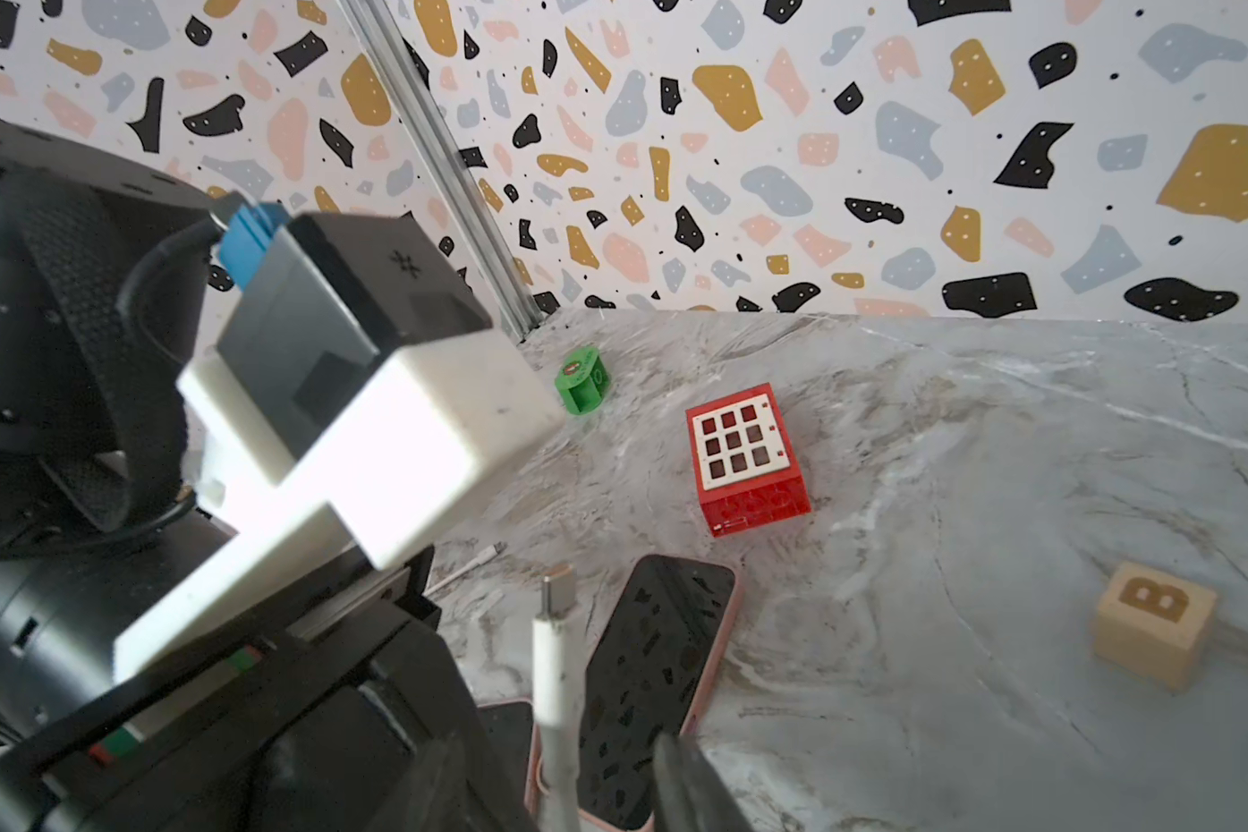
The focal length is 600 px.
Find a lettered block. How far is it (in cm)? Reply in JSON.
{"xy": [1157, 625], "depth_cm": 23.4}
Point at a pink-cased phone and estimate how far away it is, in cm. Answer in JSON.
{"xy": [653, 691], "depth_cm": 32.8}
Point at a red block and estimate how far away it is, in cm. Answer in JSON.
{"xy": [746, 460], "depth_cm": 39.0}
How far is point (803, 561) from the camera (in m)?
0.358
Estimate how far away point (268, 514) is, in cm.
9.4
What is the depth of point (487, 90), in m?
0.628
